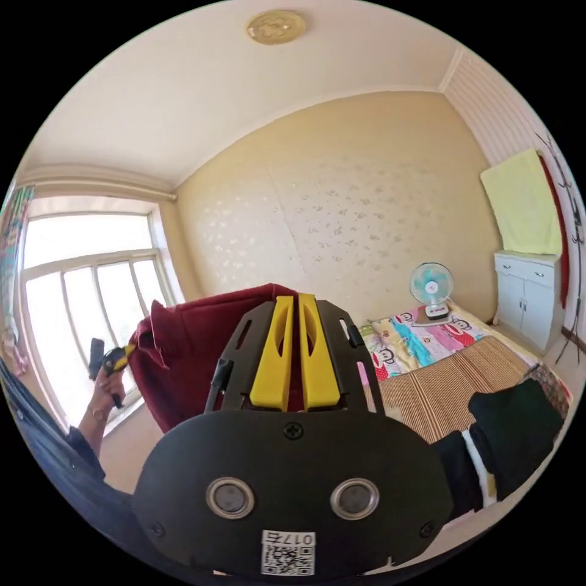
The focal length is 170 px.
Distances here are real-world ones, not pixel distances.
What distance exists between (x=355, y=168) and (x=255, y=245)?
48.96 inches

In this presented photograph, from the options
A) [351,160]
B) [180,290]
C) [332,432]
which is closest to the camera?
[332,432]

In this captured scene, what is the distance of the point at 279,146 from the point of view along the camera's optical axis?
134.8 centimetres

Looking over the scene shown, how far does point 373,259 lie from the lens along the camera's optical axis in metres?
1.42

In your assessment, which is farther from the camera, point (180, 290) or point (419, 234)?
point (180, 290)

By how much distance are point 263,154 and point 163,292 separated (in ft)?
6.23

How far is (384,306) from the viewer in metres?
1.48

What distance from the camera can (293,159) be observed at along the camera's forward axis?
135.9 cm

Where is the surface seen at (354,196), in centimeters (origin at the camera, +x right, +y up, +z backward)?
(55.3, 91.7, -131.5)

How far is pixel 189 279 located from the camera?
1.85m

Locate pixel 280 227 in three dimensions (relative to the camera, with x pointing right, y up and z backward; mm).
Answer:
(-121, 693, -1578)

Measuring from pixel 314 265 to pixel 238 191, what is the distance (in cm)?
115.8

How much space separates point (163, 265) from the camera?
168.8 centimetres

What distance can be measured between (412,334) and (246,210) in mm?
1927

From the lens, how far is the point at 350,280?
1523 mm

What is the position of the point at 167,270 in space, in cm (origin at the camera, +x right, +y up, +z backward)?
(-150.8, 34.1, -171.4)

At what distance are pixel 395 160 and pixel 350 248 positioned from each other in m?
0.99

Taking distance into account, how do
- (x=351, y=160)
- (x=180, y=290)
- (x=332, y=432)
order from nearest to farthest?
(x=332, y=432), (x=351, y=160), (x=180, y=290)

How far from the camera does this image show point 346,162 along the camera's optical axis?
4.047 feet

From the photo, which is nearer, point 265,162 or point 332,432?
point 332,432

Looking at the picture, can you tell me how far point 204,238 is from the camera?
6.039ft

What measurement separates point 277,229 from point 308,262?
17.72 inches

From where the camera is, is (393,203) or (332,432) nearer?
(332,432)
